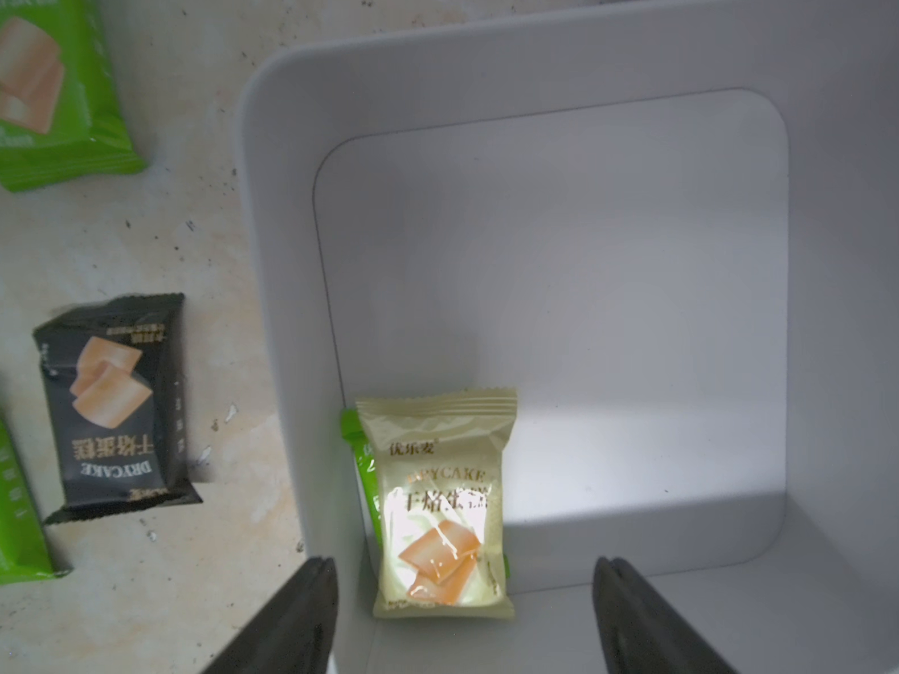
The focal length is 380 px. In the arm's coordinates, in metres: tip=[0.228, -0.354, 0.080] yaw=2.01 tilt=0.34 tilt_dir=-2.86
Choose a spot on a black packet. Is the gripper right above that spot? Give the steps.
Black packet: at (109, 347)
Going straight down, the gripper lands at: (443, 495)
Offset right in the picture ≈ -0.122 m
Offset up in the picture ≈ 0.042 m
Picture right, in the arm's axes = (cos(yaw), sin(yaw)) = (cos(2.01), sin(2.01)) = (-0.425, 0.905)
Picture up, in the arm's axes = (-sin(yaw), cos(yaw)) = (-0.905, -0.425)
Move = offset right * picture right + offset up * picture up = -0.122 * (-0.425, 0.905) + 0.042 * (-0.905, -0.425) = (0.014, -0.128) m
New position = tip + move = (0.228, -0.354) + (0.014, -0.128) = (0.242, -0.482) m
Distance to move = sqrt(0.014^2 + (-0.128)^2) = 0.129 m
Lined up (within 0.02 m)? 0.129 >= 0.02, so no
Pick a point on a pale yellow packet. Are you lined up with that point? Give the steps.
Pale yellow packet: at (439, 440)
Going straight down, the gripper lands at: (443, 495)
Offset right in the picture ≈ -0.001 m
Offset up in the picture ≈ 0.017 m
Picture right, in the arm's axes = (cos(yaw), sin(yaw)) = (cos(2.01), sin(2.01)) = (-0.425, 0.905)
Picture up, in the arm's axes = (-sin(yaw), cos(yaw)) = (-0.905, -0.425)
Move = offset right * picture right + offset up * picture up = -0.001 * (-0.425, 0.905) + 0.017 * (-0.905, -0.425) = (-0.015, -0.008) m
New position = tip + move = (0.228, -0.354) + (-0.015, -0.008) = (0.213, -0.362) m
Distance to move = sqrt((-0.015)^2 + (-0.008)^2) = 0.017 m
Lined up (within 0.02 m)? 0.017 < 0.02, so yes
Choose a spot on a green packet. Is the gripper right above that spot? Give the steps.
Green packet: at (29, 36)
Going straight down, the gripper lands at: (443, 495)
Offset right in the picture ≈ -0.135 m
Offset up in the picture ≈ 0.140 m
Picture right, in the arm's axes = (cos(yaw), sin(yaw)) = (cos(2.01), sin(2.01)) = (-0.425, 0.905)
Picture up, in the arm's axes = (-sin(yaw), cos(yaw)) = (-0.905, -0.425)
Move = offset right * picture right + offset up * picture up = -0.135 * (-0.425, 0.905) + 0.140 * (-0.905, -0.425) = (-0.069, -0.182) m
New position = tip + move = (0.228, -0.354) + (-0.069, -0.182) = (0.159, -0.536) m
Distance to move = sqrt((-0.069)^2 + (-0.182)^2) = 0.195 m
Lined up (within 0.02 m)? 0.195 >= 0.02, so no
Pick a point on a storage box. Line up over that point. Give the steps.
Storage box: at (637, 209)
Going straight down, the gripper lands at: (443, 495)
Offset right in the picture ≈ 0.075 m
Offset up in the picture ≈ 0.090 m
Picture right, in the arm's axes = (cos(yaw), sin(yaw)) = (cos(2.01), sin(2.01)) = (-0.425, 0.905)
Picture up, in the arm's axes = (-sin(yaw), cos(yaw)) = (-0.905, -0.425)
Move = offset right * picture right + offset up * picture up = 0.075 * (-0.425, 0.905) + 0.090 * (-0.905, -0.425) = (-0.113, 0.030) m
New position = tip + move = (0.228, -0.354) + (-0.113, 0.030) = (0.115, -0.324) m
Distance to move = sqrt((-0.113)^2 + 0.030^2) = 0.117 m
Already lined up (within 0.02 m)? 0.117 >= 0.02, so no
